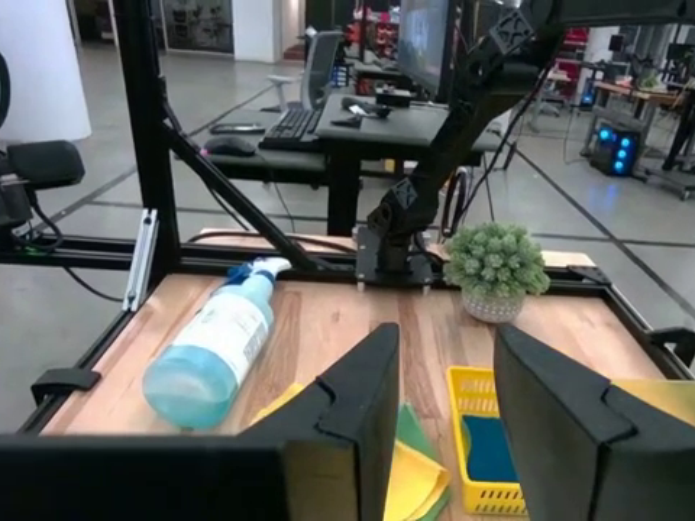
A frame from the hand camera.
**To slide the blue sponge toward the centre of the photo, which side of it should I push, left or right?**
right

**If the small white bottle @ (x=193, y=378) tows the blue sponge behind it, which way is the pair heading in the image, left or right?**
left

